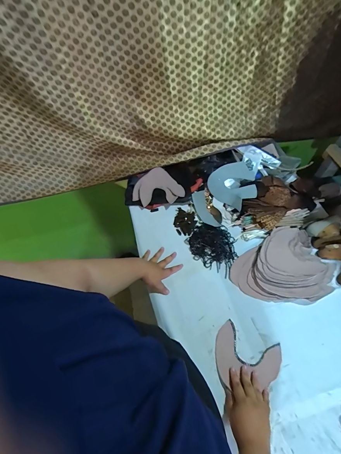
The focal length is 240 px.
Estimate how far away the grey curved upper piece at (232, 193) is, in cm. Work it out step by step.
Edges: (210, 174), (240, 210)
Physical size ~ 17.3 cm
Size in pixels = sqrt((240 - 210)**2 + (210 - 174)**2) = 47 px
Depth = focal length * physical size / size in pixels = 240 * 17.3 / 47 = 88.3 cm
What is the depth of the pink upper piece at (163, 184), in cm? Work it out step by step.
Edges: (132, 191), (185, 191)
Physical size ~ 19.9 cm
Size in pixels = 185 - 132 = 53 px
Depth = focal length * physical size / size in pixels = 240 * 19.9 / 53 = 90.1 cm
